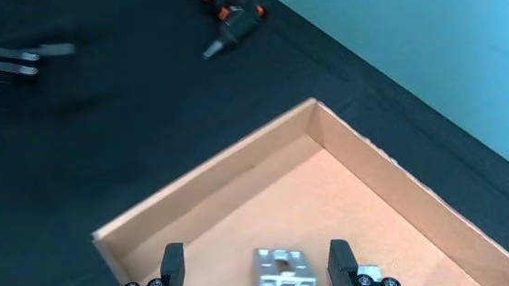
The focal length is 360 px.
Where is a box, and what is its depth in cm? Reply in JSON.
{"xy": [304, 182], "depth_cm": 29.6}
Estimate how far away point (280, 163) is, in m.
0.306
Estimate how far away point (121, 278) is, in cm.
21.2
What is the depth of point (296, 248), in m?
0.260
